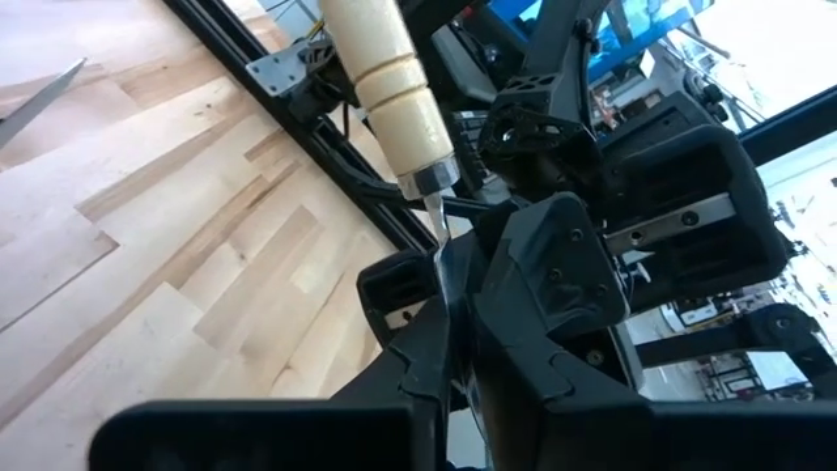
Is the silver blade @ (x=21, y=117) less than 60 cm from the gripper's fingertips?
Yes
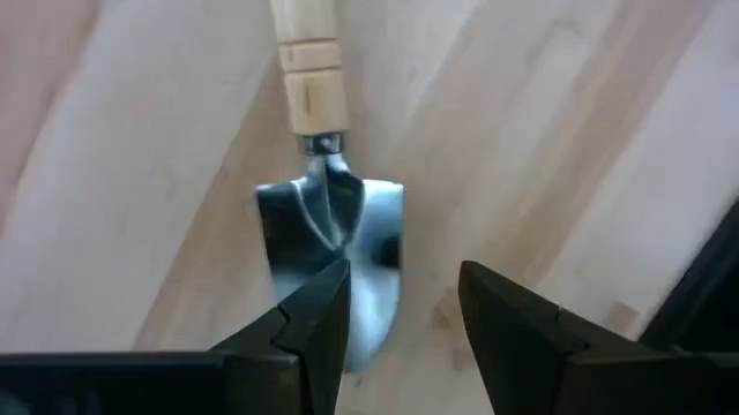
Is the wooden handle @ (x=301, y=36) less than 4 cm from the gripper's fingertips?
No
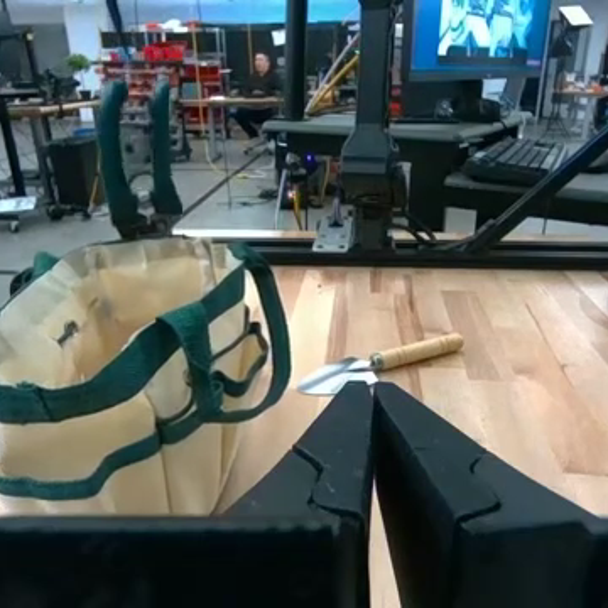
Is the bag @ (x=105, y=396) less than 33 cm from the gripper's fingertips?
Yes
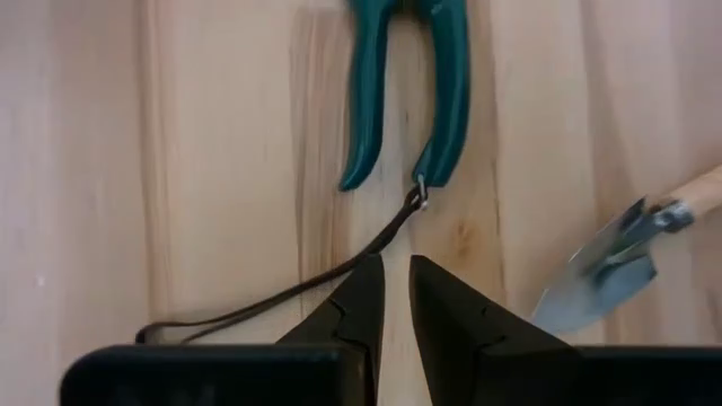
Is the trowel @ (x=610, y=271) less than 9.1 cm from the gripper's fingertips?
No
